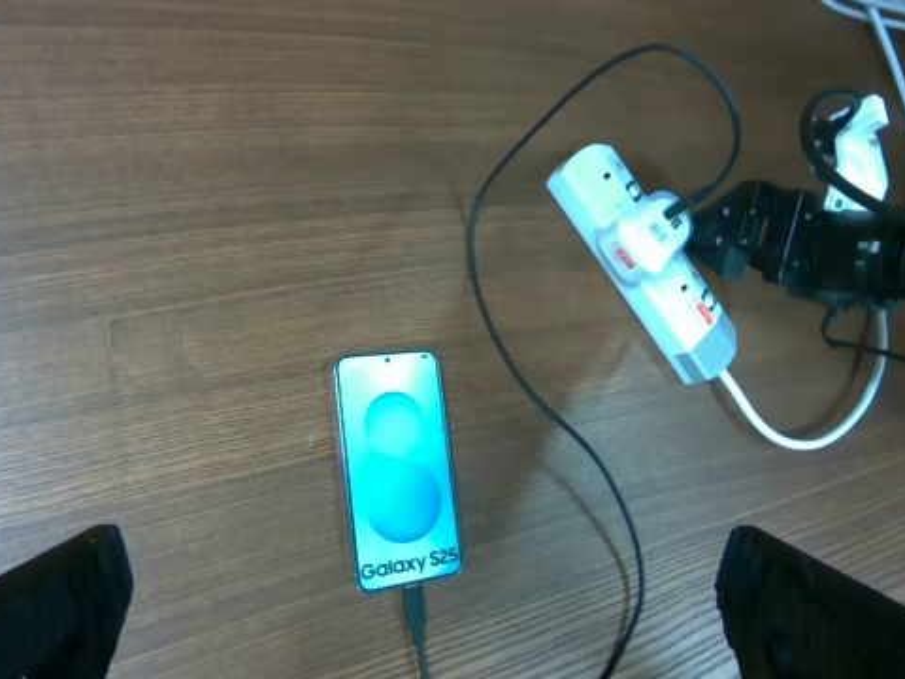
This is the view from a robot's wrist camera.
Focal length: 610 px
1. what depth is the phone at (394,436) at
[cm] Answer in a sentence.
Relative to the camera, the phone at (394,436) sits at a depth of 39.2 cm.
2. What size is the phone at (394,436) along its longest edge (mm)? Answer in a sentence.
The longest visible dimension of the phone at (394,436) is 145 mm.
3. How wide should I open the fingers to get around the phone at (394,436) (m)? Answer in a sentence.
From the image, the width of the phone at (394,436) is estimated at 0.069 m.
